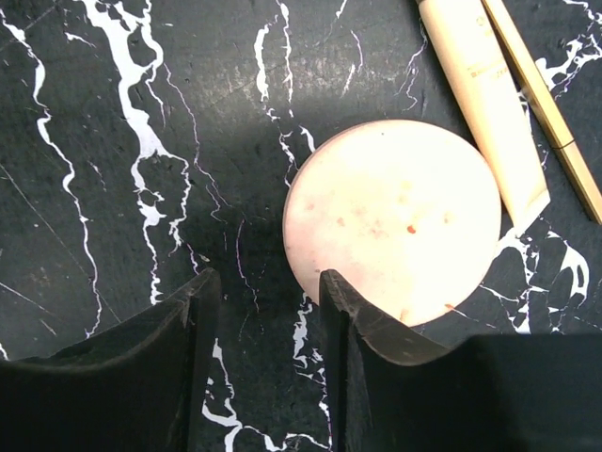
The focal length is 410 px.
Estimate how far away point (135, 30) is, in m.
0.155
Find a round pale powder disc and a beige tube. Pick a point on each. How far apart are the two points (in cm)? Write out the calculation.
Round pale powder disc: at (391, 220), depth ~ 16.3 cm
Beige tube: at (455, 19), depth ~ 14.3 cm
Gap across the image ~ 7.3 cm
Depth gap = 16.3 - 14.3 = 2.0 cm
Straight-line distance = sqrt(gap across the image**2 + depth gap**2) = sqrt(7.3**2 + 2.0**2) = 7.6 cm
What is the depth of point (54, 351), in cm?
18.7
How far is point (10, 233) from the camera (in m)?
0.173
